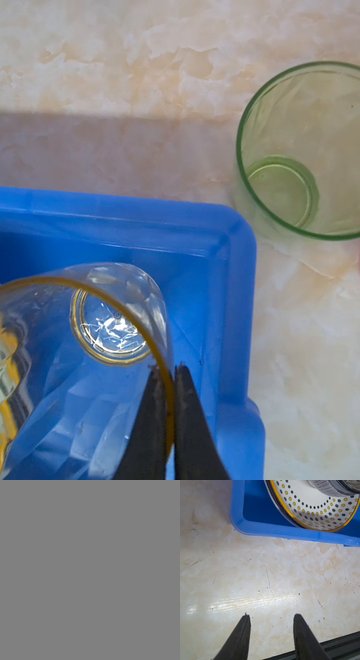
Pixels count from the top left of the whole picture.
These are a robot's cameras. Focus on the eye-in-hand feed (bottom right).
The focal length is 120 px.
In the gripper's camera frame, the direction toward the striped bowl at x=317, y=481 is up.
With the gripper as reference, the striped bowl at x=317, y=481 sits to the right.
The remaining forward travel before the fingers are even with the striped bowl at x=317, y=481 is 0.134 m.
